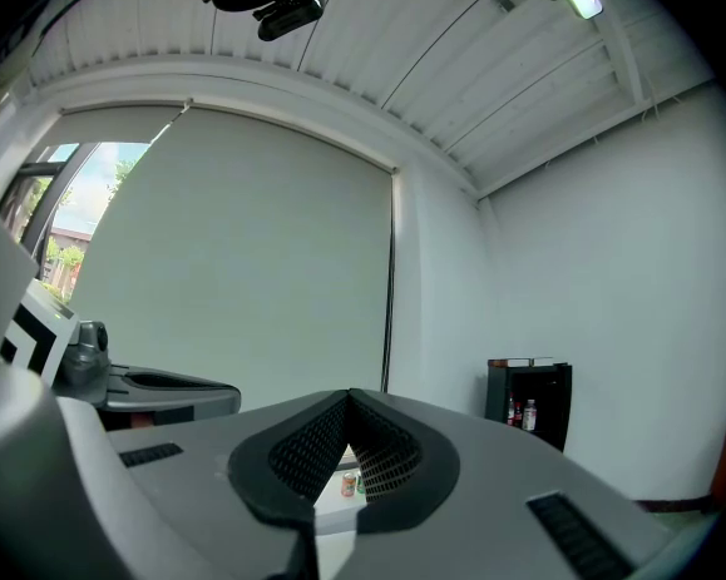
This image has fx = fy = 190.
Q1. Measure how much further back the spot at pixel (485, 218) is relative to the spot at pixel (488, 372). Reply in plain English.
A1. 70 centimeters more distance.

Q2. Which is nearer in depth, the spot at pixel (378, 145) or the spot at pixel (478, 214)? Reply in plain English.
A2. Should be the spot at pixel (378, 145).

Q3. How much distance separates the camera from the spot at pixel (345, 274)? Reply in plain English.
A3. It's roughly 111 centimeters from the lens.

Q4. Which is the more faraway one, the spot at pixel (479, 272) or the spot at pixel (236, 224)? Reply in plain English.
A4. The spot at pixel (479, 272) sits farther back.

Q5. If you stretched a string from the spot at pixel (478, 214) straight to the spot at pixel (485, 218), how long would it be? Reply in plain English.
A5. Around 10 centimeters.

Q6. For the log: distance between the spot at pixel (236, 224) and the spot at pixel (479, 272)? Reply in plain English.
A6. Around 184 centimeters, point to point.

